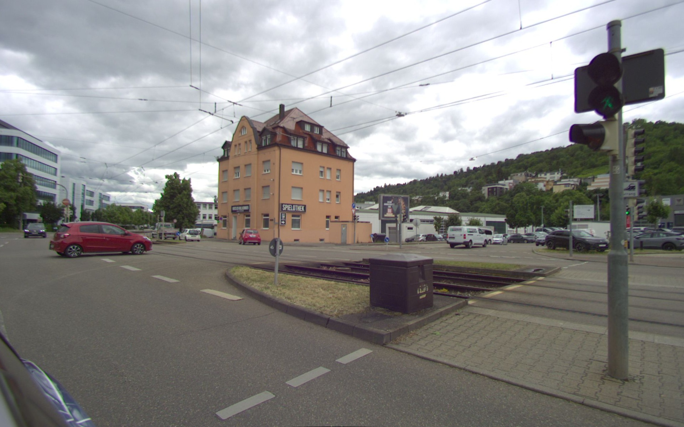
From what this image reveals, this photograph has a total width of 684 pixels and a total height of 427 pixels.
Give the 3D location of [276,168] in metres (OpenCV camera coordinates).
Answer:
(-7.40, -5.25, 43.53)

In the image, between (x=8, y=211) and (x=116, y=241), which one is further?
(x=8, y=211)

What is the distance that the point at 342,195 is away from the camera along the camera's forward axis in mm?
51439

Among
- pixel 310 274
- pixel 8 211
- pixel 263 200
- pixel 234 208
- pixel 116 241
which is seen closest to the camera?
pixel 310 274

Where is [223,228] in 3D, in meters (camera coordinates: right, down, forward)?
(-16.87, 2.41, 53.02)

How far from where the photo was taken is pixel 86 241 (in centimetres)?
1483

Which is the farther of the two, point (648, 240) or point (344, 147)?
point (344, 147)

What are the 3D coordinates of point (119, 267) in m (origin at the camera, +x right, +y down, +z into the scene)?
(-7.49, 1.84, 12.27)

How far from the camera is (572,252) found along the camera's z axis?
2499 centimetres

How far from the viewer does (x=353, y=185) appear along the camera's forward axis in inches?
2092

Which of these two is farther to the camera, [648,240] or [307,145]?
[307,145]

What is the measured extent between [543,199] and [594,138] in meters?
76.8

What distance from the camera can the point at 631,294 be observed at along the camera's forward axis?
8.01 metres

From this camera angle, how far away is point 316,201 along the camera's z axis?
157ft

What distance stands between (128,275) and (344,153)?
4405cm

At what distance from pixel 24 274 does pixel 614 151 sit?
46.9 ft

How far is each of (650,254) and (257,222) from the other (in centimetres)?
3812

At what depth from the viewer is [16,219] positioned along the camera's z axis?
7202 centimetres

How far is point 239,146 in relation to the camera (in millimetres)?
49755

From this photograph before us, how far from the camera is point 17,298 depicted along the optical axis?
7.15m

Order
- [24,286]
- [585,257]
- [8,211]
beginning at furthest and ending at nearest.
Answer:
[8,211] > [585,257] > [24,286]

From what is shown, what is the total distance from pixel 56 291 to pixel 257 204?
3823 cm

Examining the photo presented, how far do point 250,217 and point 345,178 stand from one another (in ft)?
48.1
